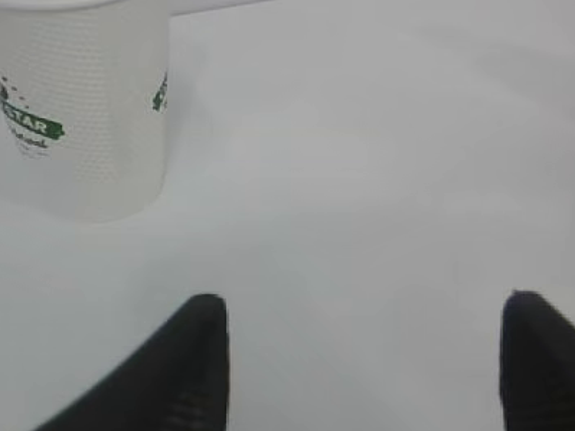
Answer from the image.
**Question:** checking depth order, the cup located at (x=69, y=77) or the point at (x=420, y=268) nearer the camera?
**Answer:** the cup located at (x=69, y=77)

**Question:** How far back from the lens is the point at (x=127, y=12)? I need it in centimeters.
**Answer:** 27 centimeters

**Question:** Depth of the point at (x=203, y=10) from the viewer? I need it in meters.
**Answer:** 0.52 meters

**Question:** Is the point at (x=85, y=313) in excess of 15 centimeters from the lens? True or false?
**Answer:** true

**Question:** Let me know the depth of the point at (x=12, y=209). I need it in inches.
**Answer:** 14 inches

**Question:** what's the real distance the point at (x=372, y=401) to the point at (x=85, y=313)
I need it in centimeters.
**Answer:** 12 centimeters

